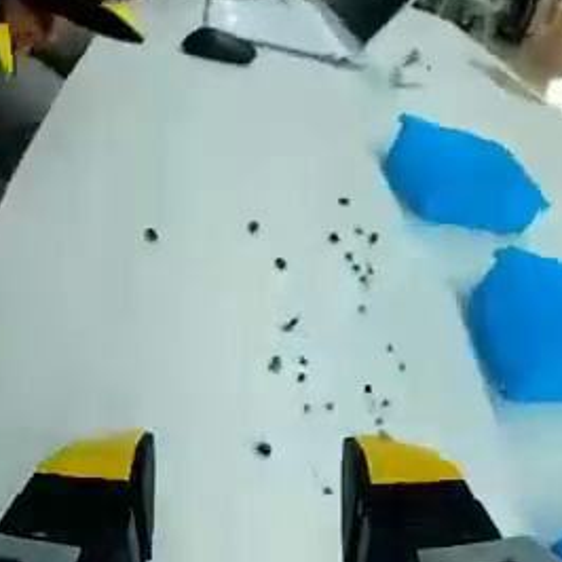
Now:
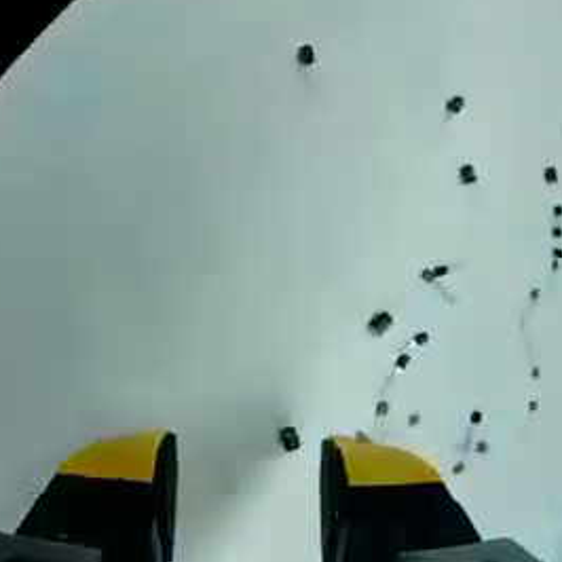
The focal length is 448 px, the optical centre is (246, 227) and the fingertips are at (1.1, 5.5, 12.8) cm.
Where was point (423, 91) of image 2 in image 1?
[229, 225]
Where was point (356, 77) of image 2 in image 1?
[184, 233]
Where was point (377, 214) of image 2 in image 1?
[237, 308]
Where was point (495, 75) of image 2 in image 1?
[269, 194]
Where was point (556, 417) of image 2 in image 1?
[426, 364]
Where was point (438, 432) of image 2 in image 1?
[349, 407]
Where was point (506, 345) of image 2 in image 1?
[360, 341]
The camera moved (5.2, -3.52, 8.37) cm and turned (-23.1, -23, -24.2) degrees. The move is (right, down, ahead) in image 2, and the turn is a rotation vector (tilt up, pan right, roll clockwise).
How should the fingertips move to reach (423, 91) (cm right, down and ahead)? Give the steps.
Match in image 1: (229, 225)
Lens distortion: too large to triangulate
Depth ≈ 20.1 cm
Right of the camera ≈ 8.7 cm
Down from the camera ≈ -6.7 cm
Offset = (right, down, depth) - fingertips = (8.7, -6.7, 20.1) - (1.1, 5.5, 12.8) = (7.6, -12.2, 7.3) cm
Between the fingers? no
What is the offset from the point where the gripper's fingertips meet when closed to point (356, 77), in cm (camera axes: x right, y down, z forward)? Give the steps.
Match in image 1: (184, 233)
Lens distortion: too large to triangulate
Depth ≈ 19.8 cm
Right of the camera ≈ 5.2 cm
Down from the camera ≈ -7.1 cm
Offset = (right, down, depth) - fingertips = (5.2, -7.1, 19.8) - (1.1, 5.5, 12.8) = (4.1, -12.6, 7.0) cm
Between the fingers? no
